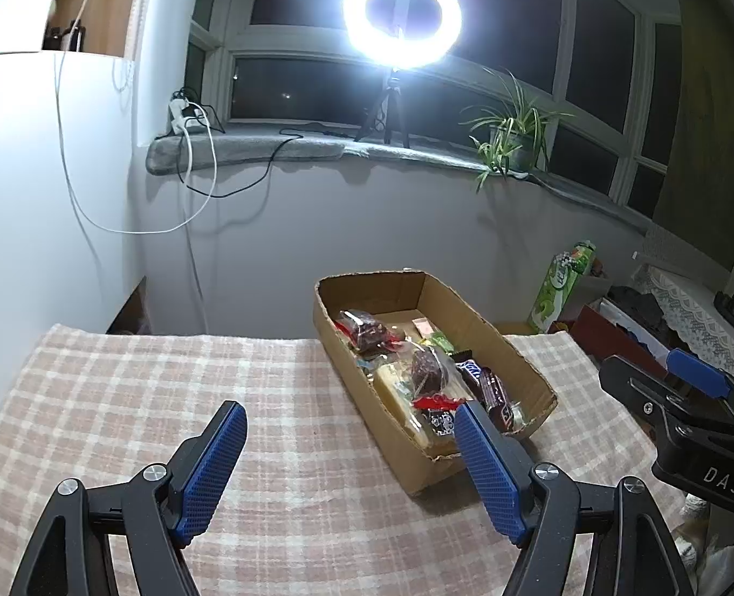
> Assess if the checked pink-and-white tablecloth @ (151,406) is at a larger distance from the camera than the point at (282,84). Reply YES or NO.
NO
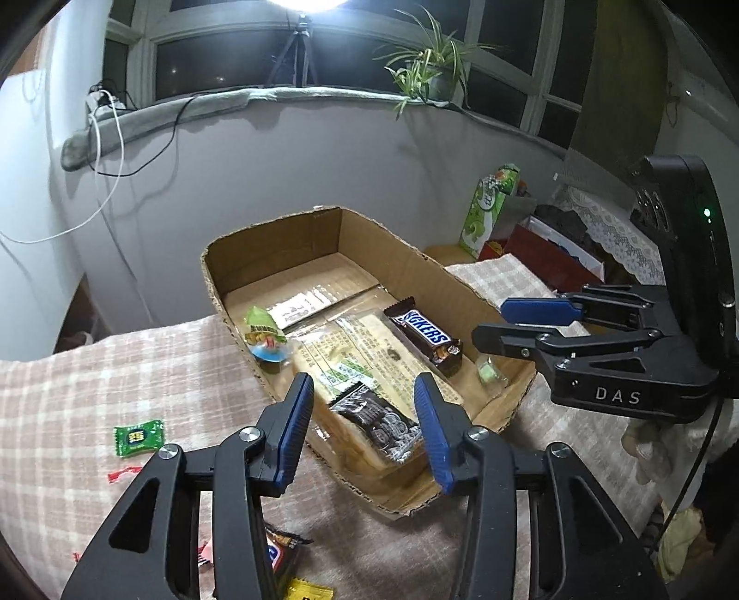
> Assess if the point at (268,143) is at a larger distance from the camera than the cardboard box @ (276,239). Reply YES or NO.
YES
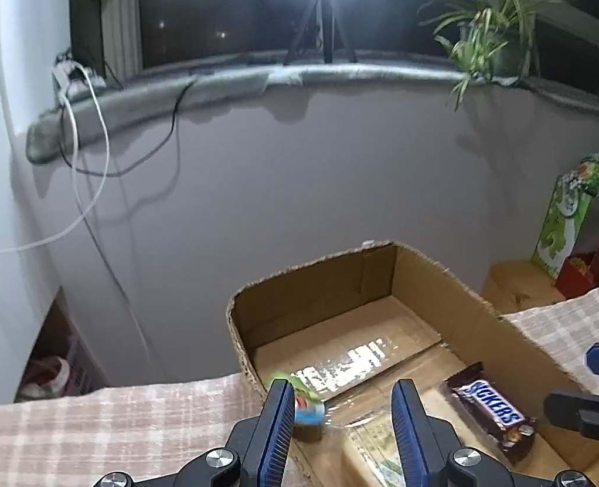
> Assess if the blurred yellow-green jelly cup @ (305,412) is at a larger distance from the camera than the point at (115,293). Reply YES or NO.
NO
